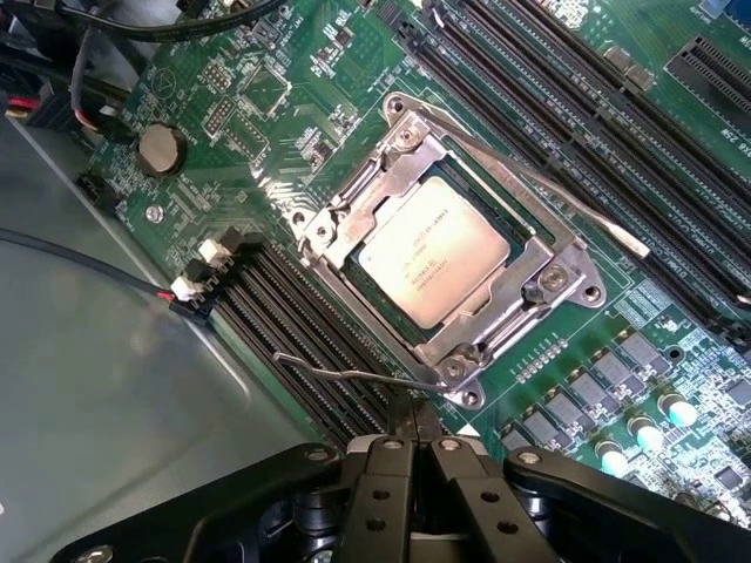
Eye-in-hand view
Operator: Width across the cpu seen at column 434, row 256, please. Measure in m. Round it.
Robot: 0.04 meters
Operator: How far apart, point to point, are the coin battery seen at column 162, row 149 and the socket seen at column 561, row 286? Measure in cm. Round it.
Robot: 17 centimeters
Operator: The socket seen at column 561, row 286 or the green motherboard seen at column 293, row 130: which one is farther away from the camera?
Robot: The green motherboard
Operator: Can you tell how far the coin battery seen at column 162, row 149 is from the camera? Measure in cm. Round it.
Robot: 19 centimeters
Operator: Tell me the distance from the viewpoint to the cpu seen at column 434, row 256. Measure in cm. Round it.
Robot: 16 centimeters
